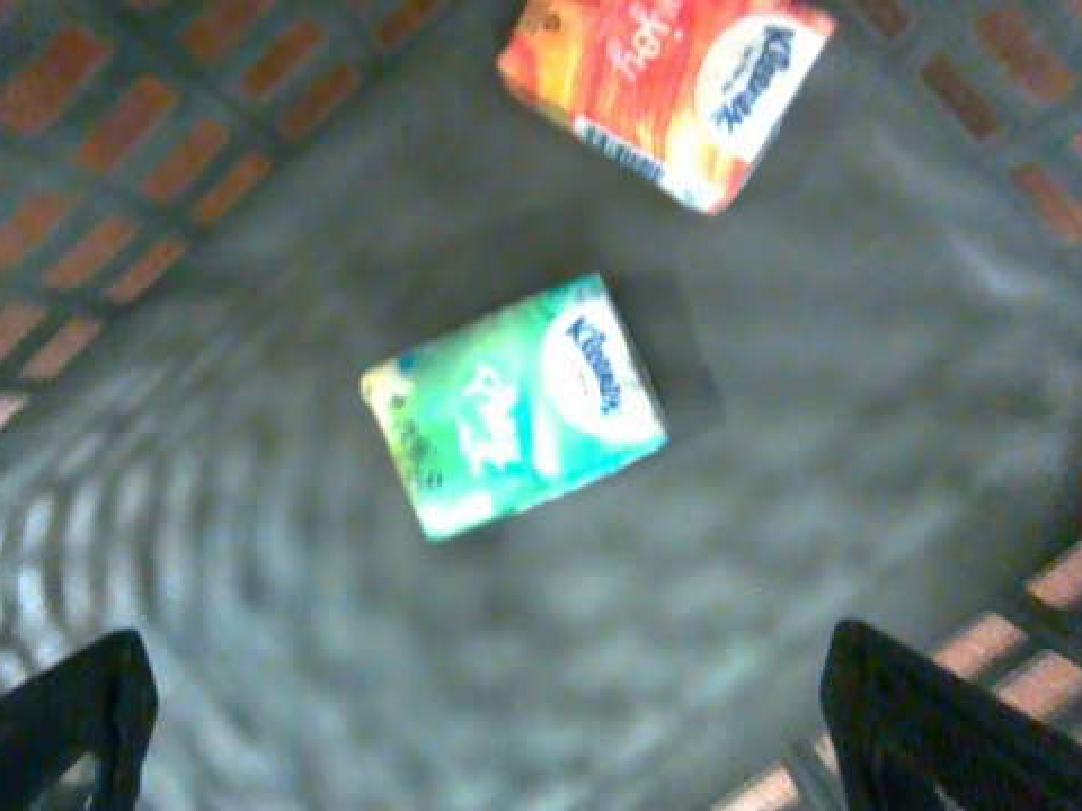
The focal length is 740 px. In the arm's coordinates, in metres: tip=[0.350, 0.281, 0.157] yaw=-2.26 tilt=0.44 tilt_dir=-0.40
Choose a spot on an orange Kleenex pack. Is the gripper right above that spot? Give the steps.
Orange Kleenex pack: at (666, 91)
Where the gripper would land: (546, 500)
Error right in the image ≈ 0.032 m
Error up in the image ≈ 0.114 m
Image right, in the arm's axes = (cos(yaw), sin(yaw)) = (cos(-2.26), sin(-2.26)) = (-0.636, -0.772)
Image up, in the arm's axes = (-sin(yaw), cos(yaw)) = (0.772, -0.636)
Move = error right × image right + error up × image up = 0.032 × (-0.636, -0.772) + 0.114 × (0.772, -0.636) = (0.068, -0.097) m
Target = tip + move = (0.350, 0.281) + (0.068, -0.097) = (0.418, 0.184) m
Length of the move = √(0.068² + (-0.097)²) = 0.118 m
Lined up (within 0.02 m)? 0.118 ≥ 0.02, so no
